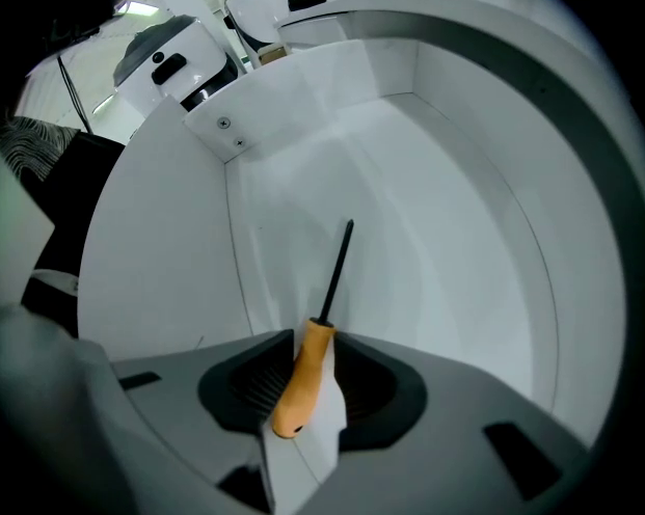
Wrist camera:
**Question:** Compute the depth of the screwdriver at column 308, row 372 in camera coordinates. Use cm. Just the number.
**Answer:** 10.2

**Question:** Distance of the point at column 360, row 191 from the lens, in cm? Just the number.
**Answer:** 12.9

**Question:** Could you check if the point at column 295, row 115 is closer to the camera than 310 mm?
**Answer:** Yes.

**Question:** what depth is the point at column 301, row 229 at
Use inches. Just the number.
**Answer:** 5.3

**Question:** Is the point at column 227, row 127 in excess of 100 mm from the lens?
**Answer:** Yes.

